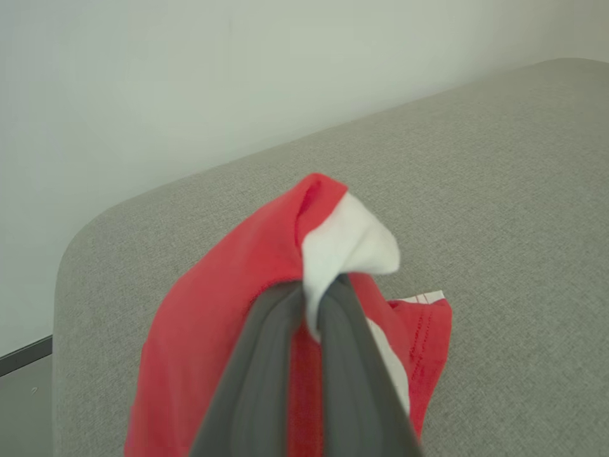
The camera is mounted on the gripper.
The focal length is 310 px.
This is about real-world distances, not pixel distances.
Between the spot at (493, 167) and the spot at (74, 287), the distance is 0.372 metres.
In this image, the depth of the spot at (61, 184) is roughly 0.415 metres.
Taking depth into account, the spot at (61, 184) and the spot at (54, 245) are 0.124 metres apart.
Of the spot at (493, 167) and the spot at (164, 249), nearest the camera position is the spot at (164, 249).
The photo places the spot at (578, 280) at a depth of 0.226 metres.
